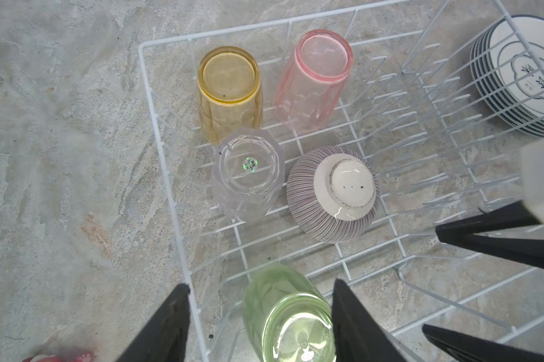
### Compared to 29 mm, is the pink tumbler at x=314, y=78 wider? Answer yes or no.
yes

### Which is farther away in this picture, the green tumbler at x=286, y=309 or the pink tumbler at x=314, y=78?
the pink tumbler

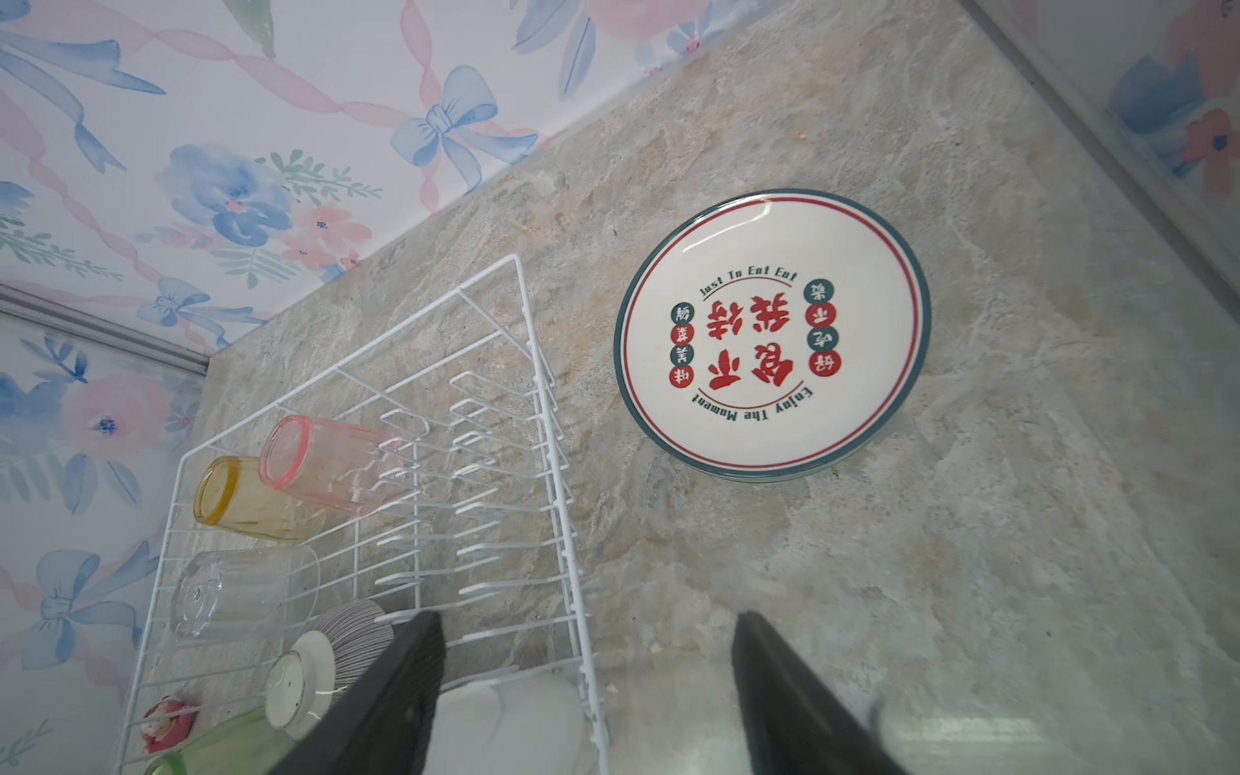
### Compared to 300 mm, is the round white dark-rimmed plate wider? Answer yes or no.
no

